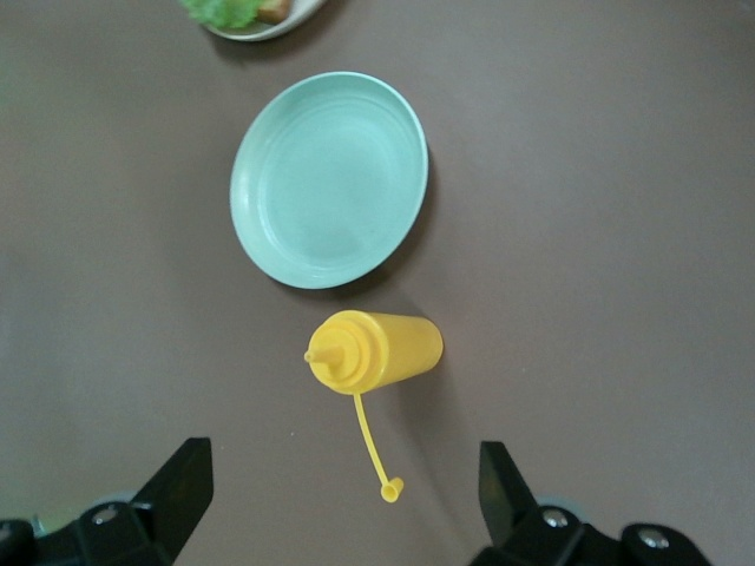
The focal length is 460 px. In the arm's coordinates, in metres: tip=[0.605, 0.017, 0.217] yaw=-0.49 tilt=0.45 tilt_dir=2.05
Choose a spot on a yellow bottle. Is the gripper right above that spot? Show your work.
Yellow bottle: at (360, 353)
Going straight down, the gripper lands at: (466, 391)
Gap right in the picture ≈ -0.026 m
Gap up in the picture ≈ 0.034 m
Picture right, in the arm's axes = (cos(yaw), sin(yaw)) = (cos(-0.49), sin(-0.49)) = (0.882, -0.471)
Picture up, in the arm's axes = (-sin(yaw), cos(yaw)) = (0.471, 0.882)
Move = gap right · picture right + gap up · picture up = -0.026 · (0.882, -0.471) + 0.034 · (0.471, 0.882) = (-0.007, 0.042) m
Goal = tip + move = (0.605, 0.017) + (-0.007, 0.042) = (0.598, 0.059) m
Length of the move = √((-0.007)² + 0.042²) = 0.043 m
Lined up (within 0.02 m)? 0.043 ≥ 0.02, so no
